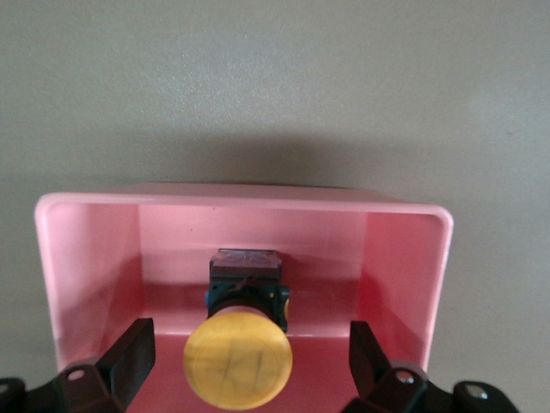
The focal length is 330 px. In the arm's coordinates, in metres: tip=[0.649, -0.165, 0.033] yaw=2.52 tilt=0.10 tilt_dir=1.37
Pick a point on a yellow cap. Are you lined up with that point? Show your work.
Yellow cap: at (238, 360)
Going straight down, the gripper lands at: (255, 329)
Error right in the image ≈ -0.004 m
Error up in the image ≈ 0.017 m (measured in the arm's xy plane; from this camera angle, the point appears below the landing spot)
Image right, in the arm's axes = (cos(yaw), sin(yaw)) = (cos(2.52), sin(2.52)) = (-0.813, 0.582)
Image up, in the arm's axes = (-sin(yaw), cos(yaw)) = (-0.582, -0.813)
Move = error right × image right + error up × image up = -0.004 × (-0.813, 0.582) + 0.017 × (-0.582, -0.813) = (-0.007, -0.016) m
New position = tip + move = (0.649, -0.165) + (-0.007, -0.016) = (0.642, -0.181) m
Distance to move = √((-0.007)² + (-0.016)²) = 0.017 m
Lined up (within 0.02 m)? 0.017 < 0.02, so yes
